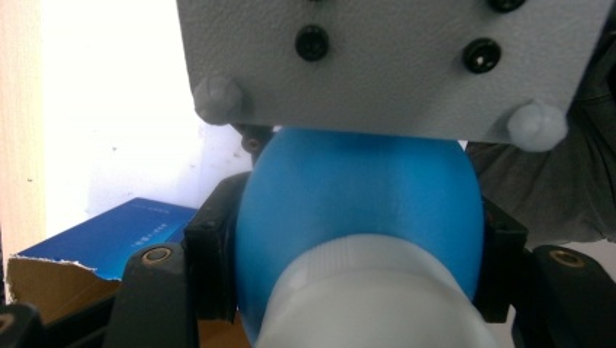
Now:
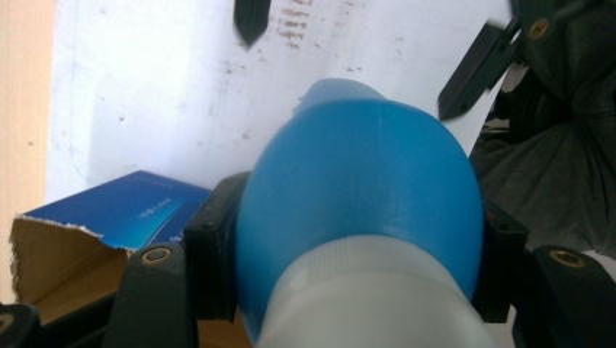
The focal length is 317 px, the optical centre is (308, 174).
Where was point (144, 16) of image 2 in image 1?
[127, 47]
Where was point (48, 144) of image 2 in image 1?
[46, 179]
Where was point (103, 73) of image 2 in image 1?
[93, 105]
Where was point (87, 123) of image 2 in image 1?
[82, 156]
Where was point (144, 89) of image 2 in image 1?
[133, 117]
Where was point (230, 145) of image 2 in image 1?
[222, 165]
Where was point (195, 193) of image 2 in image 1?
[191, 216]
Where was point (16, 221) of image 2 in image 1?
[11, 261]
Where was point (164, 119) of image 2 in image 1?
[156, 145]
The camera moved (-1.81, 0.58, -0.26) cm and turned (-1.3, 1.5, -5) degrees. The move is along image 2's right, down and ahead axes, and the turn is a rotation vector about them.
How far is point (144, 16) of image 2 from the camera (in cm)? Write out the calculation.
Same point in image 1: (127, 47)
Lens distortion: small
Without the rotation = (127, 47) rotated by (1.3, -1.5, 5) degrees = (126, 20)
Shift in x = 126 - 144 = -18 px
Pixels from centre = 126 - 308 = -182 px
Depth = (focal length · move right - pixels from centre · move ahead) / shift = (317 · (-1.81) - (-182) · (-0.26)) / (-18) = (-573.77 - 47.32) / (-18) = -621.09 / (-18) = 34.5 cm
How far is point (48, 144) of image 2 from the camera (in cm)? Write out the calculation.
Same point in image 1: (46, 179)
Lens distortion: small
Without the rotation = (46, 179) rotated by (1.3, -1.5, 5) degrees = (32, 148)
Shift in x = 32 - 48 = -16 px
Pixels from centre = 32 - 308 = -276 px
Depth = (focal length · move right - pixels from centre · move ahead) / shift = (317 · (-1.81) - (-276) · (-0.26)) / (-16) = (-573.77 - 71.76) / (-16) = -645.53 / (-16) = 40.3 cm
